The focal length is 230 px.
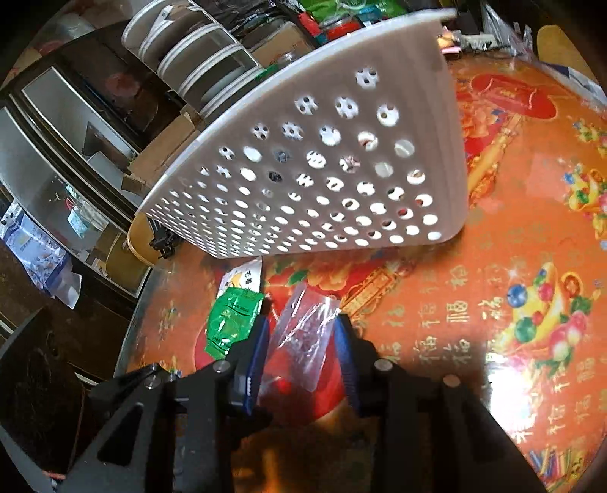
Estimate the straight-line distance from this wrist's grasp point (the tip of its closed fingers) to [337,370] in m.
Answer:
0.037

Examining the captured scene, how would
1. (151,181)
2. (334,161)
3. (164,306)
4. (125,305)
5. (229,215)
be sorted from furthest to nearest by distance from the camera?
(125,305)
(151,181)
(164,306)
(229,215)
(334,161)

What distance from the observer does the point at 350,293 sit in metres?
0.155

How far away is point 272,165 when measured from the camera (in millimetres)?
96

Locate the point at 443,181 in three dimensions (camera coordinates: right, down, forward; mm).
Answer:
(61, -34, 82)

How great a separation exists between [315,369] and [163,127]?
54.57 inches

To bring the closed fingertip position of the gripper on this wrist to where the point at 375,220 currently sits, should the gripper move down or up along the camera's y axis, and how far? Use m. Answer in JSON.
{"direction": "up", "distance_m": 0.058}

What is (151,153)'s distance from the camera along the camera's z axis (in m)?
0.415

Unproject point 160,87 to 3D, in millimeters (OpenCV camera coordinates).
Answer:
(-750, -933, 814)

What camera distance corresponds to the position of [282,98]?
0.209 feet

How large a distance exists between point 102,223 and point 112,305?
4.951 ft

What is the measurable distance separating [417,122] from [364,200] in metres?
0.048

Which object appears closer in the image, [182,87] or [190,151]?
[190,151]

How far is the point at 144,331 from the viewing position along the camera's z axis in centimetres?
34.7

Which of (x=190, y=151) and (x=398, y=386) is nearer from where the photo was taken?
(x=398, y=386)

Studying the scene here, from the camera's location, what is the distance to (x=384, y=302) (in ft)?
0.448

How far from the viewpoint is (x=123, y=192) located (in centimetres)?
74.0

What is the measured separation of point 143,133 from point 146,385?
1167 mm

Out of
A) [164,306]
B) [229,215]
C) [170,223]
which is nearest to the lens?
[229,215]

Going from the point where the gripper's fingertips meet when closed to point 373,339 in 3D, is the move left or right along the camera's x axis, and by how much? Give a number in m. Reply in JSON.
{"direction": "right", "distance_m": 0.042}

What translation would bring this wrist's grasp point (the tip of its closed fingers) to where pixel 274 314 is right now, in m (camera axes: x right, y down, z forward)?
(-0.023, 0.008, 0.058)

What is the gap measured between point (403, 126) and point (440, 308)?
0.320 ft

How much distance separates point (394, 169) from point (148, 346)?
408 millimetres

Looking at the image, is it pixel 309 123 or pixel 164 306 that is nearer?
pixel 309 123

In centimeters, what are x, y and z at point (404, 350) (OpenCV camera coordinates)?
(5.8, 4.9, 11.3)

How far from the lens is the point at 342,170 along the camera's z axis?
0.298ft

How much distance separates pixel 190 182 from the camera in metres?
0.121
